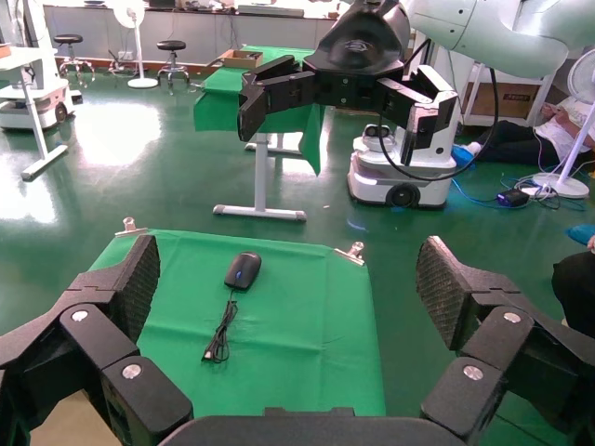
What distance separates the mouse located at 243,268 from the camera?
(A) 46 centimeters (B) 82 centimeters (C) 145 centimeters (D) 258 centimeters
(B)
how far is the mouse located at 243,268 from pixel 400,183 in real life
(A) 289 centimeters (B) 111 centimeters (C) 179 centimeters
(C)
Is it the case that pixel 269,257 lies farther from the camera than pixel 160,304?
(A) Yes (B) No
(A)
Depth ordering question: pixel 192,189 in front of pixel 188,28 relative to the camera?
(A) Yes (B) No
(A)
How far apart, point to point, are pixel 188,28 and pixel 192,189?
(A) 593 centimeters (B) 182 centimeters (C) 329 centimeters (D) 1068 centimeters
(C)
